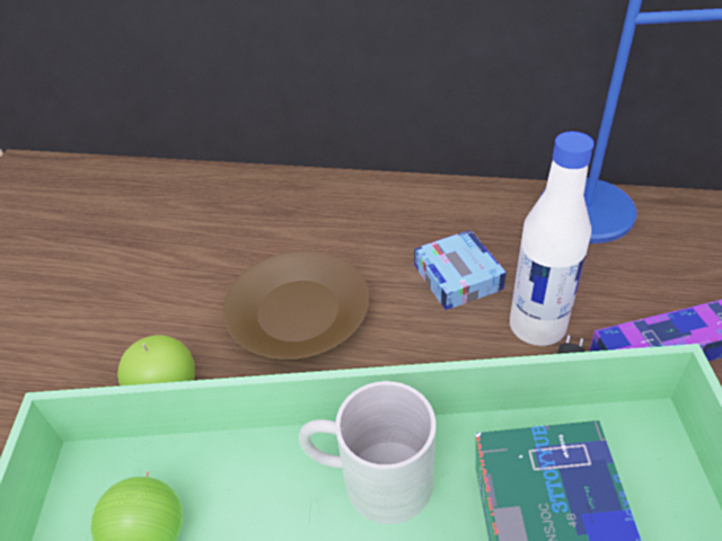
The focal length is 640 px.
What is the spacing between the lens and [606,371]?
577 mm

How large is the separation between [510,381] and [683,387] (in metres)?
0.158

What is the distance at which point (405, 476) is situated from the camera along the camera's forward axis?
489 mm

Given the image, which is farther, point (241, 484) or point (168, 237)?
point (168, 237)

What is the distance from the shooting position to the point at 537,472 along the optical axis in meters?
0.501

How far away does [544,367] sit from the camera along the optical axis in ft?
1.869

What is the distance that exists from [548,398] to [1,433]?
0.536 metres

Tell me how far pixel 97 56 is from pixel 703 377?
0.807m

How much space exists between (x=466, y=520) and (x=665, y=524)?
0.531ft

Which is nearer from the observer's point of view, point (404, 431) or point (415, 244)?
point (404, 431)

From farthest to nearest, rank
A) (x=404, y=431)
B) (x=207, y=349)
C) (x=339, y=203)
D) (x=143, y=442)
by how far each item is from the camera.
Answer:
(x=339, y=203), (x=207, y=349), (x=143, y=442), (x=404, y=431)

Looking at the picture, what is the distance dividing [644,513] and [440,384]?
0.198 m

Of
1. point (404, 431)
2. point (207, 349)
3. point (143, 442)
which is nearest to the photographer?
point (404, 431)

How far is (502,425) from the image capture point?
604 millimetres

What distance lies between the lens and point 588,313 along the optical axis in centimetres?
69.8

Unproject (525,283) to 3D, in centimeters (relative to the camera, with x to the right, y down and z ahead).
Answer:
(16.0, 1.3, 62.7)

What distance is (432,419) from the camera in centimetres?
50.3

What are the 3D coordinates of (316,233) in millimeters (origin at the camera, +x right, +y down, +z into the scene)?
(-57, -47, 820)

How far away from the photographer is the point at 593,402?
613 millimetres

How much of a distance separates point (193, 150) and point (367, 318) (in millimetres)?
410

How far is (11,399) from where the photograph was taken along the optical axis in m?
0.666

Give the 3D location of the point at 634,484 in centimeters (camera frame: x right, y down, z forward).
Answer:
(23.6, 18.5, 55.5)

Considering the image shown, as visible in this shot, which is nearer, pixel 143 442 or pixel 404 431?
pixel 404 431
